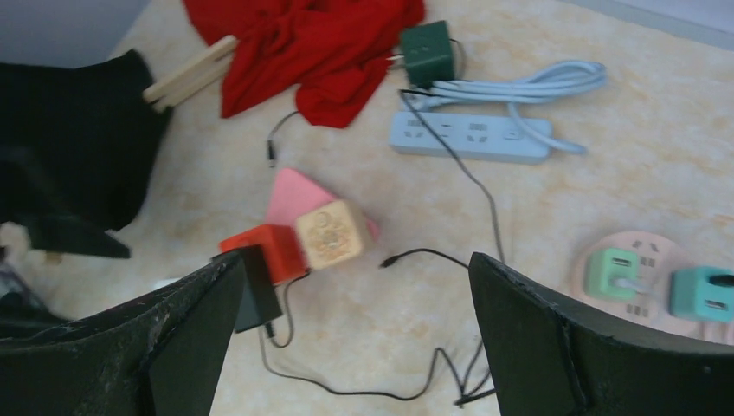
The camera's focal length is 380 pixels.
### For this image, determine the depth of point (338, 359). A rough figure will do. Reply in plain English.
Around 16 inches.

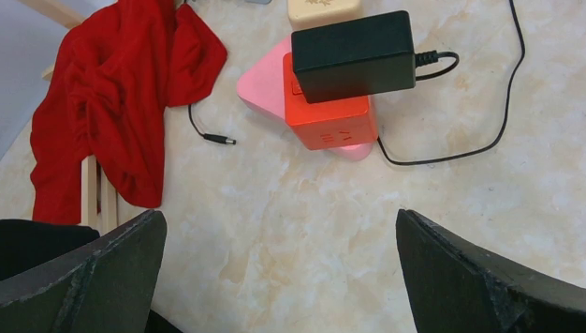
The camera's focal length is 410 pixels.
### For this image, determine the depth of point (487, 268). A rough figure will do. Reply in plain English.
Around 4 inches.

